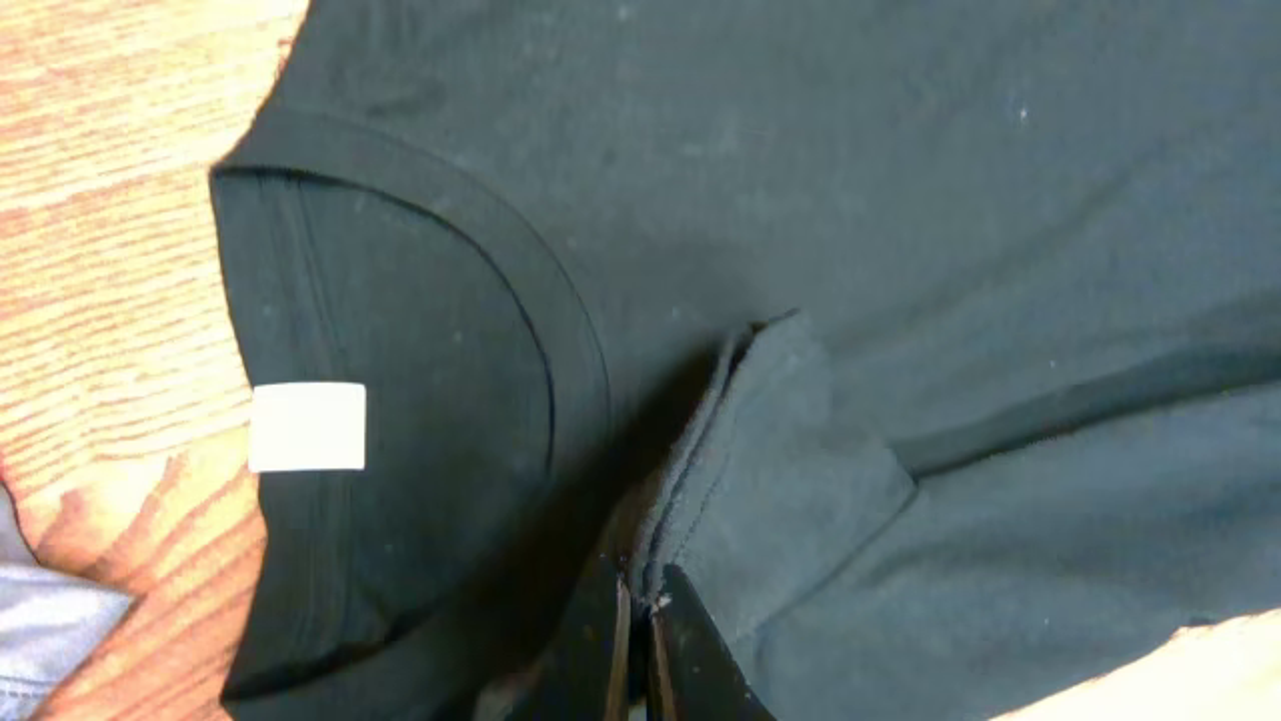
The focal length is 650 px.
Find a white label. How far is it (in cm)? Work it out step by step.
Location: (305, 413)
Edges: (251, 427), (365, 427)
Span in pixels = 365 − 251 = 114 px
Real span ≈ 3.6 cm
Depth = focal length × real span / span in pixels = 650 × 3.6 / 114 = 20.5 cm
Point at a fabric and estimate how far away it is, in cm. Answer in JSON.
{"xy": [545, 187], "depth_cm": 23.5}
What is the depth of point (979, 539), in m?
0.248
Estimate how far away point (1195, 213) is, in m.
0.284
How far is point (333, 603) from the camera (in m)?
0.207
